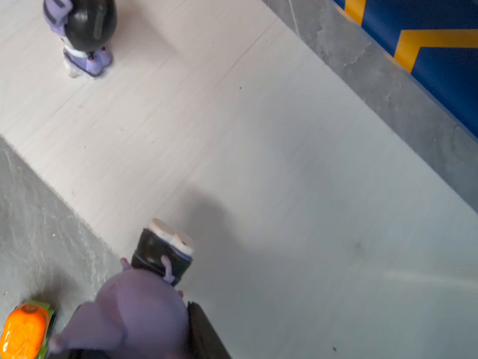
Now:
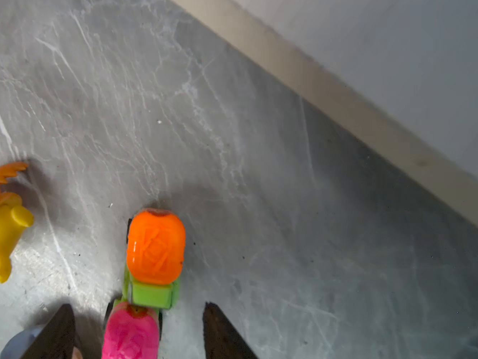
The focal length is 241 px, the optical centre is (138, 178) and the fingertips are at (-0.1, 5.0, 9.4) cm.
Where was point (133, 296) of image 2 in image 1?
out of view
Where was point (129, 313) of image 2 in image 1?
out of view
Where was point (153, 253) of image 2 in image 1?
[16, 341]
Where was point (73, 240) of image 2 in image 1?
out of view
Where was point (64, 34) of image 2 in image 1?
out of view
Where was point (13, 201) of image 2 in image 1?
out of view
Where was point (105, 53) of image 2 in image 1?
[23, 181]
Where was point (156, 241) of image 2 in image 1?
[21, 333]
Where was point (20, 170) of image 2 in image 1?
out of view
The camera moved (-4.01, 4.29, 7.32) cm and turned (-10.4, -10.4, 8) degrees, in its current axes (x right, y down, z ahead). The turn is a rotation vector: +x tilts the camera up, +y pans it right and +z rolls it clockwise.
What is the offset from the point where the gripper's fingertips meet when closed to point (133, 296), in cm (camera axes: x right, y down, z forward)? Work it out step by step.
In image 1: out of view, so can't triangulate
Estimated depth ≈ 10.9 cm
Right of the camera ≈ -0.2 cm
Down from the camera ≈ 5.0 cm
Offset = (right, down, depth) - fingertips = (-0.2, 5.0, 10.9) - (-0.1, 5.0, 9.4) = (-0.1, 0.0, 1.5) cm
Is that point where the fingertips would close? maybe
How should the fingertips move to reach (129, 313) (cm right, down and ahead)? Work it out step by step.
In image 1: out of view, so can't triangulate
Estimated depth ≈ 11.1 cm
Right of the camera ≈ -0.4 cm
Down from the camera ≈ 5.8 cm
Offset = (right, down, depth) - fingertips = (-0.4, 5.8, 11.1) - (-0.1, 5.0, 9.4) = (-0.3, 0.8, 1.7) cm
Is that point where the fingertips would close? maybe
